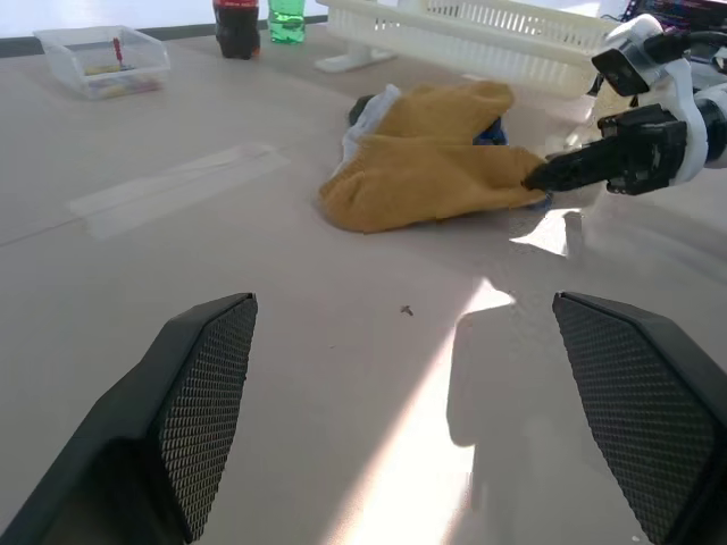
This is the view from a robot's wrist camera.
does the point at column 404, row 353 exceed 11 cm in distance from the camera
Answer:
Yep
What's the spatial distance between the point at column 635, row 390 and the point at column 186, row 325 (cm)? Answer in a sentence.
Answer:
They're about 7.6 cm apart.
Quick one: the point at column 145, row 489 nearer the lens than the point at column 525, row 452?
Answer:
Yep
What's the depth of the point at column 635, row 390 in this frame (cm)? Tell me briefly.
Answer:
7.4 cm or so.
